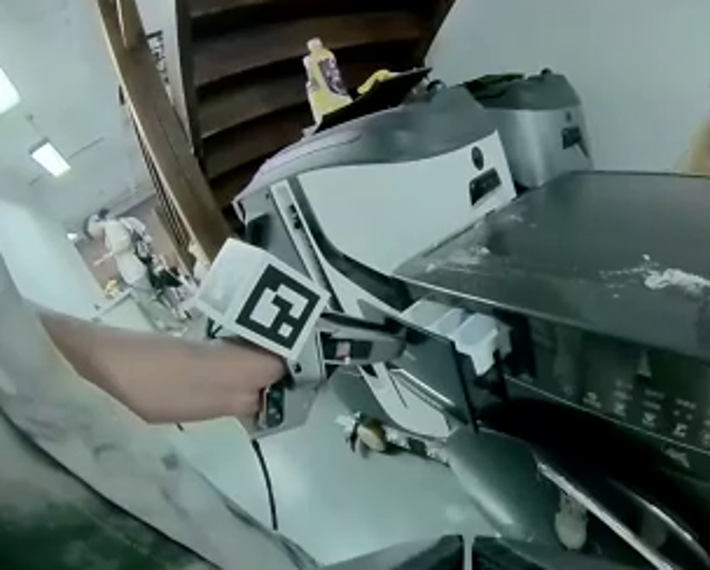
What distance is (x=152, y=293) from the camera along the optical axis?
450.1cm

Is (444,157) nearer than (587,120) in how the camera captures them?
Yes

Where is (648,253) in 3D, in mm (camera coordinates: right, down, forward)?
(322, -54, 313)

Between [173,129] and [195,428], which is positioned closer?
[173,129]

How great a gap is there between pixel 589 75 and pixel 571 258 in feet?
4.575

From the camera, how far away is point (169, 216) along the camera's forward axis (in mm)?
3225

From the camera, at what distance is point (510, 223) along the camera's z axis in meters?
0.538

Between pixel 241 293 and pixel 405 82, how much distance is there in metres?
0.703

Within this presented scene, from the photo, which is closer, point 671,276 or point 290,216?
point 671,276

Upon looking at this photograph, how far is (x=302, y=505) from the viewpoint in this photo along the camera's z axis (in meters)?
1.349

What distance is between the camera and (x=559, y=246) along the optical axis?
40.4 cm

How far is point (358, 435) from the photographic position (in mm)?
1459

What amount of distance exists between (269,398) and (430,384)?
179 millimetres

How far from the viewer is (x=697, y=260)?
10.46 inches

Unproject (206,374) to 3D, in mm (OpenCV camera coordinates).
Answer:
(-129, 71, 302)

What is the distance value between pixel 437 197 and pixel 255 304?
0.561 m

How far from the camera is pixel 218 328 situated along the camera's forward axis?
12.49 inches
